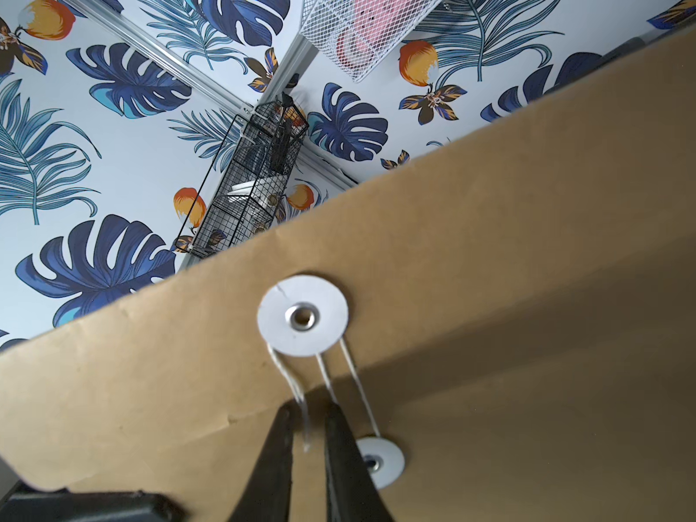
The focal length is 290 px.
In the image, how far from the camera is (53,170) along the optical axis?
0.495 meters

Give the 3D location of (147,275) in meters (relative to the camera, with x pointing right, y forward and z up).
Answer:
(-0.430, 0.575, -0.028)

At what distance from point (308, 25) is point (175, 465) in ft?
1.517

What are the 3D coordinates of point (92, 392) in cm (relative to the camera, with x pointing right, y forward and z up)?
(-8.1, 8.3, -3.9)

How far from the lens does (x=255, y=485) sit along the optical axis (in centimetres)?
6.2

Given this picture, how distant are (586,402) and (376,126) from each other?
27.23 inches

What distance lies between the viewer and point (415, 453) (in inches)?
4.04

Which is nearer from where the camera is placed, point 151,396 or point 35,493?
point 151,396

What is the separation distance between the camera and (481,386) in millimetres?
95

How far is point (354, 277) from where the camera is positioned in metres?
0.078

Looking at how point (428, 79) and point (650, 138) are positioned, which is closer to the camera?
point (650, 138)

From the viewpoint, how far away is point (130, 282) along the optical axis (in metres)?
0.555

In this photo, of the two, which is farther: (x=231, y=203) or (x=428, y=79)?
(x=231, y=203)

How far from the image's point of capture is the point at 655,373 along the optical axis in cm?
10.0

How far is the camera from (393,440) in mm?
99

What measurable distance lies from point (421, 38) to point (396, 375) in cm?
57.1

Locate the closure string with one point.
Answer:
[304,429]

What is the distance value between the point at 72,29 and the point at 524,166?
2.904 ft
